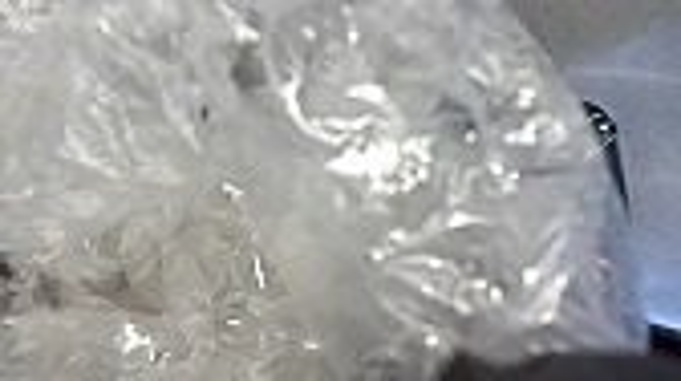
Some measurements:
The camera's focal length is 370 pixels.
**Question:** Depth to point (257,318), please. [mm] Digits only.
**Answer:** 165

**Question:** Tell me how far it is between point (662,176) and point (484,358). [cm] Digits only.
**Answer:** 106.2

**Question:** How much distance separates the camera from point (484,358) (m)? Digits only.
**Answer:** 0.074

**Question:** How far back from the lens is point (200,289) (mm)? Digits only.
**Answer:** 172

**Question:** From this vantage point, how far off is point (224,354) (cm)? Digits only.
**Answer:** 16.1

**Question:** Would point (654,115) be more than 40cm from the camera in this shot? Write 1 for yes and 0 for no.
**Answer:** 1

